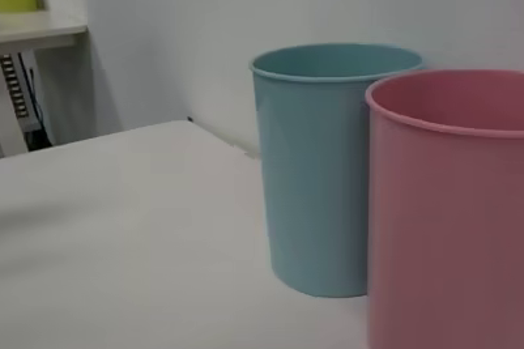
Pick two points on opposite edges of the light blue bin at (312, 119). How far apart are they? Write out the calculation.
Actual size ≈ 26.4 cm
Edge pixels: (336, 45), (336, 296)
Apparent size = 296 − 45 = 251 px
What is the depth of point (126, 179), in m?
0.809
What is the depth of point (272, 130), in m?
0.459
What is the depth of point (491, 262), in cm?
33.6
